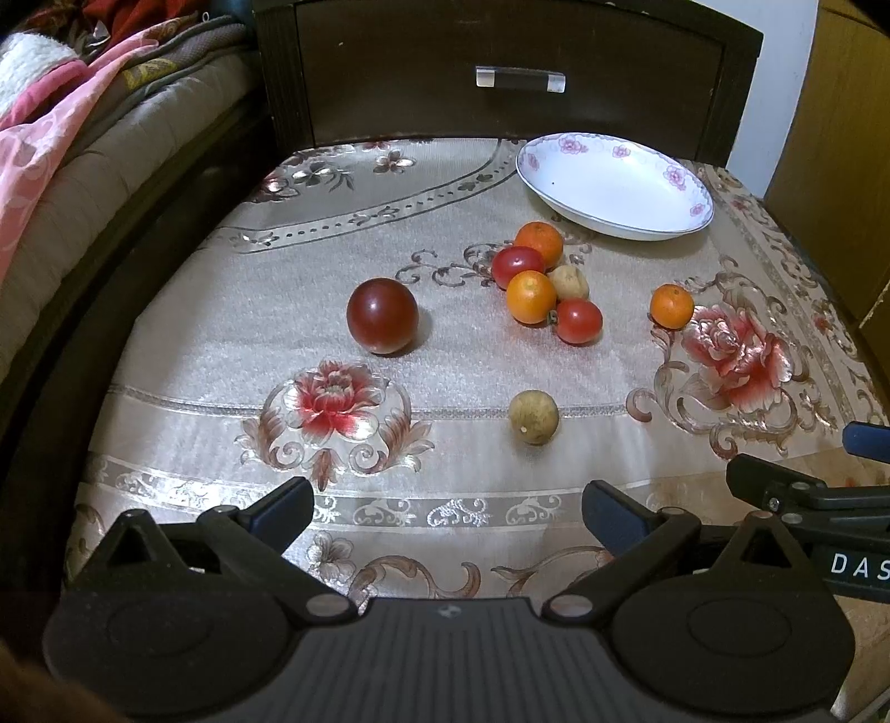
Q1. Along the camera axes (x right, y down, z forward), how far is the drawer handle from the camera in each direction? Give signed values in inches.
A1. (2.6, -11.9, 12.7)

